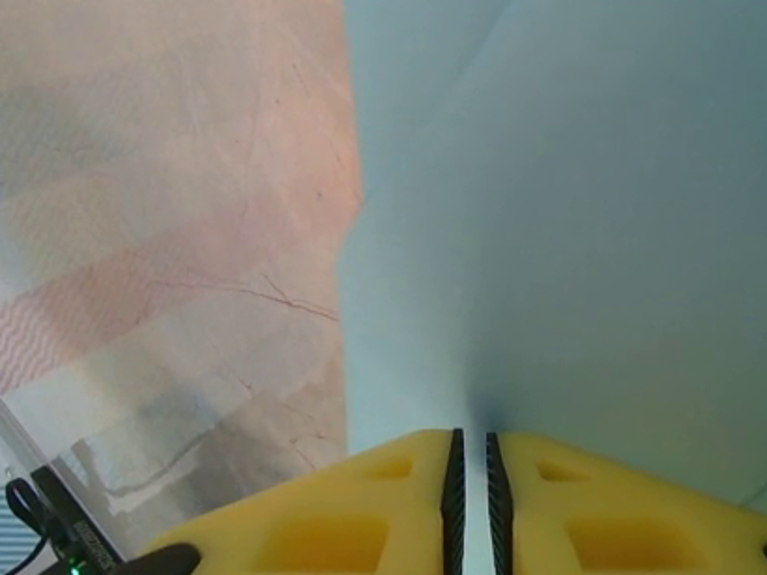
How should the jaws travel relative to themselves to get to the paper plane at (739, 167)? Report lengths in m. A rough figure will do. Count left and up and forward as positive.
-0.02, 0.05, -0.02
